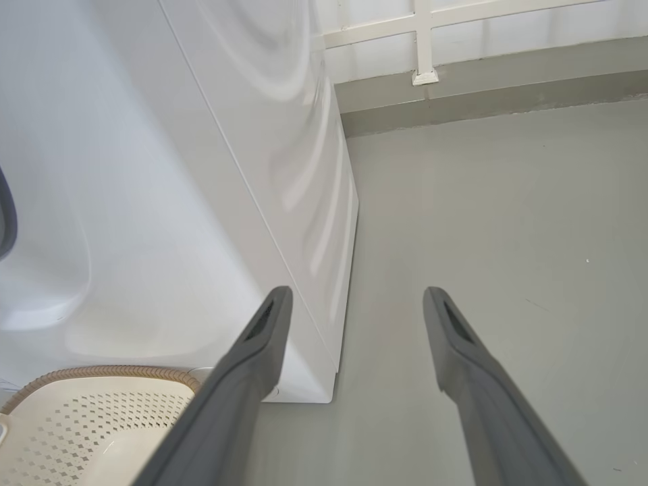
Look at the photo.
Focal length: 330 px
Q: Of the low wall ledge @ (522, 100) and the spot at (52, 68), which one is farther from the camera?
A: That's the low wall ledge @ (522, 100).
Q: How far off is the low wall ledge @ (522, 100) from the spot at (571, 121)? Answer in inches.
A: Best guess: 5.0 inches.
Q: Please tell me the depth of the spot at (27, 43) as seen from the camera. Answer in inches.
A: Around 5.6 inches.
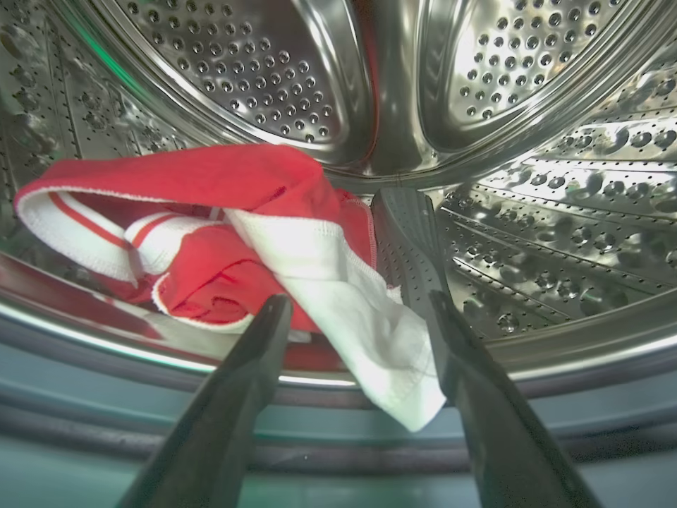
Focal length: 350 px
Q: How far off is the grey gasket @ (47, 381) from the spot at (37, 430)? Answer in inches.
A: Best guess: 0.6 inches.
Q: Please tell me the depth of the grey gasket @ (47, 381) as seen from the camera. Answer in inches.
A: Around 4.8 inches.
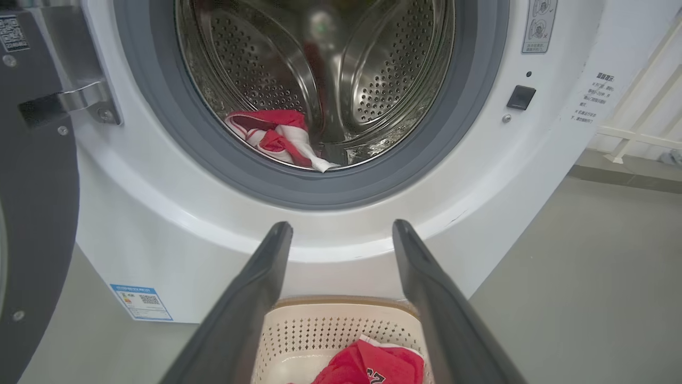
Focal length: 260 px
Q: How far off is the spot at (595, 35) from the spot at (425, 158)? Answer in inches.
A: Best guess: 7.1 inches.
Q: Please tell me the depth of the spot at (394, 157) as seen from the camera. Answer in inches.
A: Around 13.4 inches.
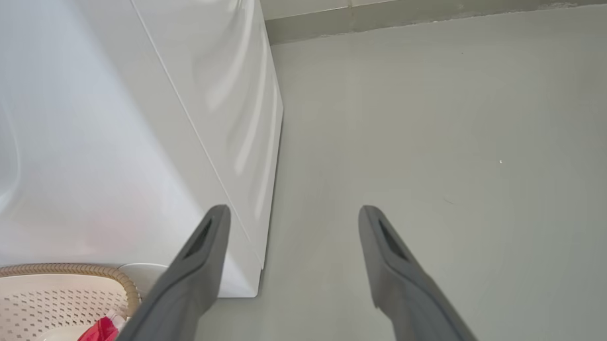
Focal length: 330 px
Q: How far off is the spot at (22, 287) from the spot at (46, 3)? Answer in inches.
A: Best guess: 16.3 inches.
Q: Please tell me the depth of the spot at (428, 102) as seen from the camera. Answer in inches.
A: Around 26.5 inches.
